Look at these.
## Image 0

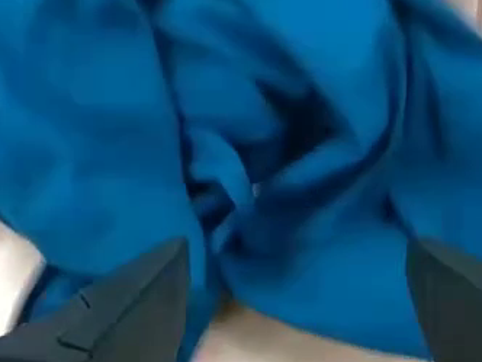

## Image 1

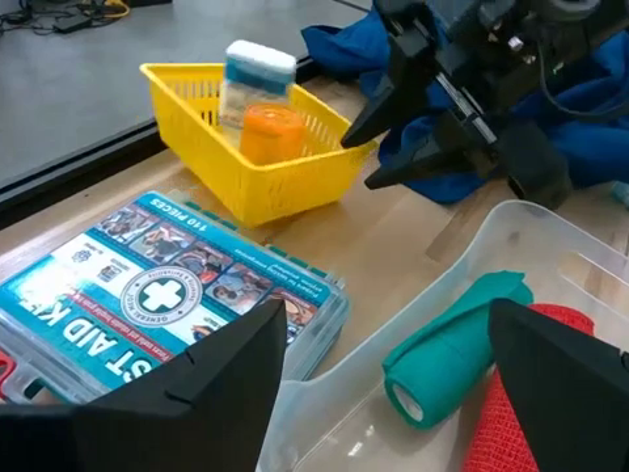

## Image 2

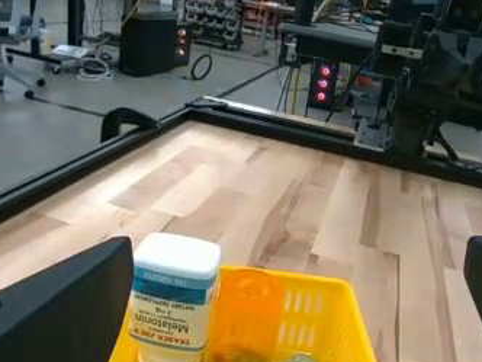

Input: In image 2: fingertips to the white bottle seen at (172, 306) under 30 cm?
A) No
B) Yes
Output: B)
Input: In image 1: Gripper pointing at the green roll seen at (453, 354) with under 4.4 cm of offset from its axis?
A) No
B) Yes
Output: A)
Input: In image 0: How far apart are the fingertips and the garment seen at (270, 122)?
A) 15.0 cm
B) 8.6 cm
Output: A)
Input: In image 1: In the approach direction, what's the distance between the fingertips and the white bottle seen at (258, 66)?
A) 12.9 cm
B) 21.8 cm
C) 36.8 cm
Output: B)
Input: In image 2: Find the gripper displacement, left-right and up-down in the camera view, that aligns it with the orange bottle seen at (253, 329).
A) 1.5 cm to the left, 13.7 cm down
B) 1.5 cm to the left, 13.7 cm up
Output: A)
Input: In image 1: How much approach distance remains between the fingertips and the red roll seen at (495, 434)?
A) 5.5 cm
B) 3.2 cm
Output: A)
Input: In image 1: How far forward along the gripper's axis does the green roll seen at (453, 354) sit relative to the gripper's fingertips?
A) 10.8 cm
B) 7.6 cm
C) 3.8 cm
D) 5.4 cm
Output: B)
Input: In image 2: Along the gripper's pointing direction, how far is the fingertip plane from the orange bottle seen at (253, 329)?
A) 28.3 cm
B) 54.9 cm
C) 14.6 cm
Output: C)
